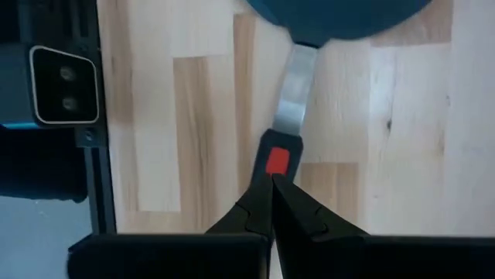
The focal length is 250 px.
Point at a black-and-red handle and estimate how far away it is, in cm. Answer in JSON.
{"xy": [281, 147], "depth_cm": 15.1}
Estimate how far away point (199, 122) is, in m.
0.18
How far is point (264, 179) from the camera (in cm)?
9.8
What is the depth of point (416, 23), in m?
0.15
